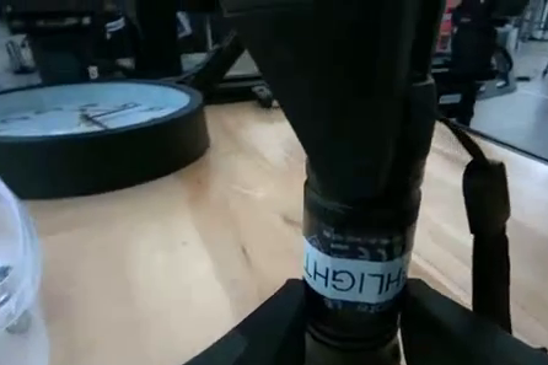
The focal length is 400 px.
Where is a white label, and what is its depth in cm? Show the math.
Location: (350, 280)
Endpoints: (303, 266), (404, 281)
Apparent size = sqrt((404 - 303)**2 + (281 - 266)**2) = 102 px
Real size ~ 2.4 cm
Distance from the camera = focal length * real size / apparent size = 400 * 2.4 / 102 = 9.4 cm
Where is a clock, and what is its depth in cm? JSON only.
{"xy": [85, 139], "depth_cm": 24.4}
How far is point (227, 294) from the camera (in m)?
0.189
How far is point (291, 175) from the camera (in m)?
0.315
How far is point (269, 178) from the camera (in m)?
0.306
